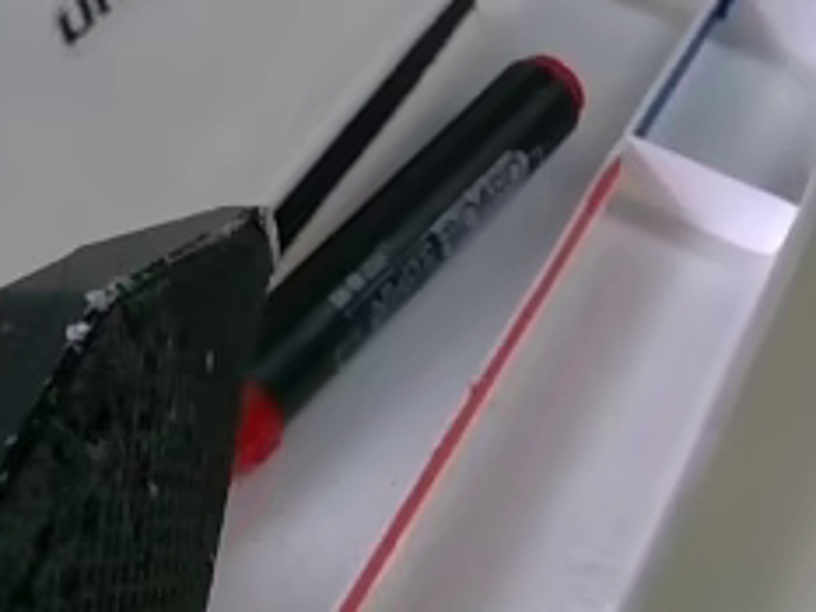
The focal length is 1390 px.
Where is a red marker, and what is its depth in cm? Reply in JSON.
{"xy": [397, 239], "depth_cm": 24.5}
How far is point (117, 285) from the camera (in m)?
0.077
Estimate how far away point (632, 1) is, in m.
0.320
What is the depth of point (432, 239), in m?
0.249
